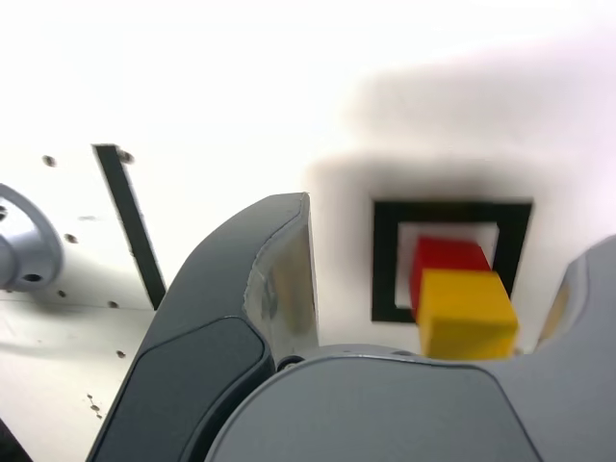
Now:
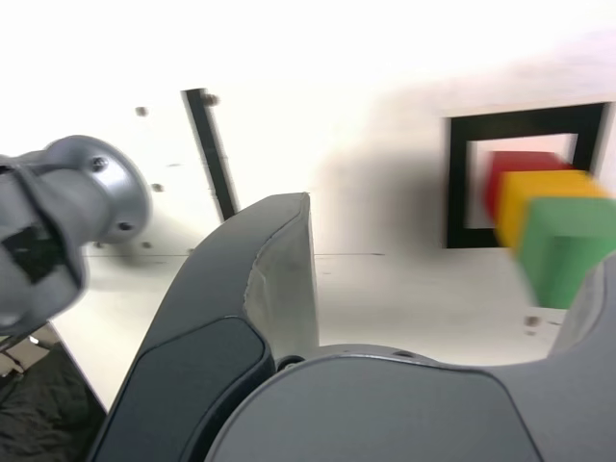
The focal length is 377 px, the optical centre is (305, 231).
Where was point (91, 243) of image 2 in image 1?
[1, 290]
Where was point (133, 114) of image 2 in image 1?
[40, 162]
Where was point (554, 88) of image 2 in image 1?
[481, 182]
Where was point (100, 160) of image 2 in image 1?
[3, 208]
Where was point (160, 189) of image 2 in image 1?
[73, 240]
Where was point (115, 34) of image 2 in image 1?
[14, 78]
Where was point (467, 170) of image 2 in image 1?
[397, 251]
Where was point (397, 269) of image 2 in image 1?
[324, 338]
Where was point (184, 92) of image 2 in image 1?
[94, 146]
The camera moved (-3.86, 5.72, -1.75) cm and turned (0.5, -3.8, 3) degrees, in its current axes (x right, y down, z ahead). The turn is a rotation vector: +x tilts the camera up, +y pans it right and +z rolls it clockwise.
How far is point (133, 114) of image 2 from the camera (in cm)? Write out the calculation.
In image 1: (40, 162)
Lens distortion: small
Without the rotation = (40, 162) rotated by (-0.5, 3.8, -3) degrees = (73, 181)
Disparity in y = 181 - 114 = 67 px
Pixels from centre = 181 - 231 = -50 px
Depth = (focal length * move down - pixels from centre * move ahead) / disparity = (377 * 5.72 - (-50) * (-1.75)) / 67 = (2156.44 - 87.5) / 67 = 2068.94 / 67 = 30.9 cm
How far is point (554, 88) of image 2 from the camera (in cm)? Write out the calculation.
In image 1: (481, 182)
Lens distortion: small
Without the rotation = (481, 182) rotated by (-0.5, 3.8, -3) degrees = (509, 174)
Disparity in y = 174 - 88 = 86 px
Pixels from centre = 174 - 231 = -57 px
Depth = (focal length * move down - pixels from centre * move ahead) / disparity = (377 * 5.72 - (-57) * (-1.75)) / 86 = (2156.44 - 99.75) / 86 = 2056.69 / 86 = 23.9 cm
